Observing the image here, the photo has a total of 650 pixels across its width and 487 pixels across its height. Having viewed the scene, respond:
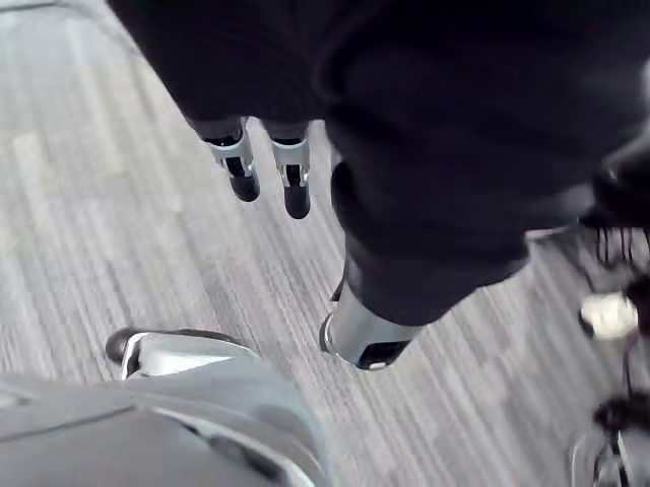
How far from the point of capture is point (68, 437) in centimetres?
11.0

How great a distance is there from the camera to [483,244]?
7.2 cm

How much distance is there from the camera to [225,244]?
0.630 meters

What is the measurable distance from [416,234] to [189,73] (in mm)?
76

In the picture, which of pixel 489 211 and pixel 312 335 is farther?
pixel 312 335

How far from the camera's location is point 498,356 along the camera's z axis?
31.77 inches

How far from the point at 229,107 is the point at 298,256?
1.912ft

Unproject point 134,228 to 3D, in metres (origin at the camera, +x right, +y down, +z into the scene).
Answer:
(-0.376, -0.047, 0.582)

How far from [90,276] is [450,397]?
803mm

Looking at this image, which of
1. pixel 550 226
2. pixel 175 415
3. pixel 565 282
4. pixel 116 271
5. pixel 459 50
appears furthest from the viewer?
pixel 565 282

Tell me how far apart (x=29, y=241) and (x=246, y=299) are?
14.93 inches

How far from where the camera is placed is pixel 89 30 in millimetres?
633

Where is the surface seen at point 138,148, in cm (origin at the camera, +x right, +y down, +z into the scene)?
(-38.8, -20.9, 61.3)

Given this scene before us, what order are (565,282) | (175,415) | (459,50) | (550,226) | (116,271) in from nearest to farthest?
(459,50) → (550,226) → (175,415) → (116,271) → (565,282)

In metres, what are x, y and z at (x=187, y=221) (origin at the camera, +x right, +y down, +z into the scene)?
(-0.292, -0.063, 0.614)

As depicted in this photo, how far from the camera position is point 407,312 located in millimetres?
103

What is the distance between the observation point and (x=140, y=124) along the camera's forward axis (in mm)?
623

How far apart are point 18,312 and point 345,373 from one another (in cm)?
59.7

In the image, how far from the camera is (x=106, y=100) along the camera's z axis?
61.4 cm

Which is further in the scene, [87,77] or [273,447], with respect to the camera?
[87,77]

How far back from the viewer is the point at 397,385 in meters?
0.706

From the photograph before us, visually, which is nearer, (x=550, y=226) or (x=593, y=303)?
(x=550, y=226)

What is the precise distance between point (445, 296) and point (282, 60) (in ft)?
0.250
